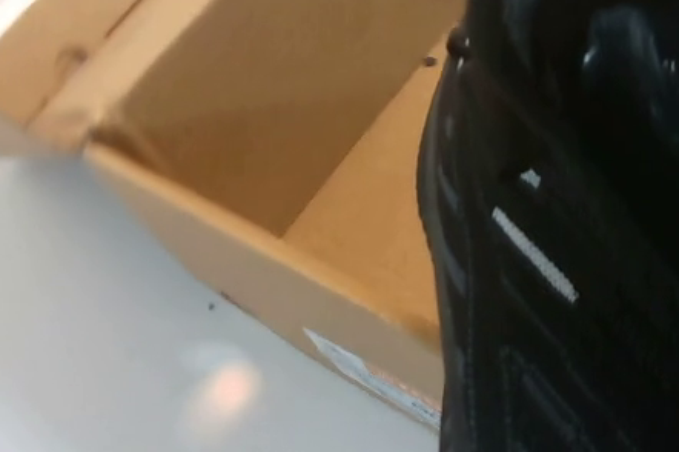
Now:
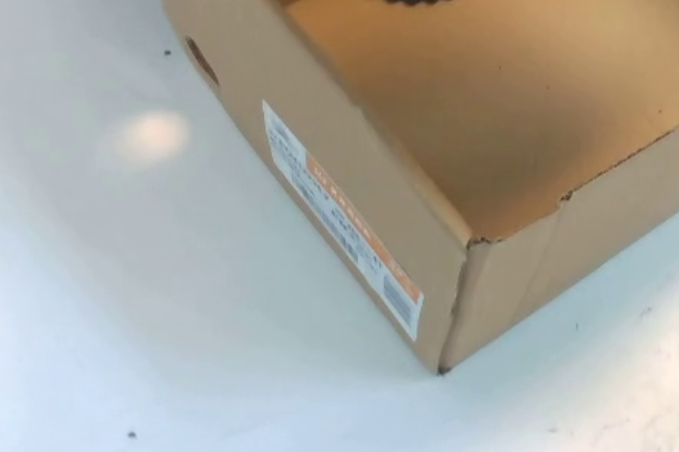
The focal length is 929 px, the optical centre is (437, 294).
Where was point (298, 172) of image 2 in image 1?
[366, 374]
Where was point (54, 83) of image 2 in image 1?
[123, 374]
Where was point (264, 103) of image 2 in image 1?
[306, 325]
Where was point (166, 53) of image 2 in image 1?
[210, 306]
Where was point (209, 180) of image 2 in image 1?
[292, 407]
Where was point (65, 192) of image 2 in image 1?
out of view
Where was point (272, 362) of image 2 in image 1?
out of view
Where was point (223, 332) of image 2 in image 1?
out of view
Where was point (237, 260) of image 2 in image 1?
out of view
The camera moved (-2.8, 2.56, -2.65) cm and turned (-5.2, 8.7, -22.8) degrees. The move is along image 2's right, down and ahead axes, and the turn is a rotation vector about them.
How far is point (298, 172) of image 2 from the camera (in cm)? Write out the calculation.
Same point in image 1: (366, 374)
Lens distortion: small
With the camera's turn undone = (366, 374) rotated by (5.2, -8.7, 22.8) degrees = (216, 230)
Shift in x = 216 - 298 = -82 px
Pixels from centre = 216 - 437 = -221 px
Depth = (focal length × move right - pixels from centre × move ahead) / shift = (929 × (-2.8) - (-221) × (-2.65)) / (-82) = (-2601.2 - 585.65) / (-82) = -3186.85 / (-82) = 38.9 cm
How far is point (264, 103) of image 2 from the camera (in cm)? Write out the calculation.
Same point in image 1: (306, 325)
Lens distortion: small
With the camera's turn undone = (306, 325) rotated by (5.2, -8.7, 22.8) degrees = (176, 159)
Shift in x = 176 - 264 = -88 px
Pixels from centre = 176 - 437 = -261 px
Depth = (focal length × move right - pixels from centre × move ahead) / shift = (929 × (-2.8) - (-261) × (-2.65)) / (-88) = (-2601.2 - 691.65) / (-88) = -3292.85 / (-88) = 37.4 cm
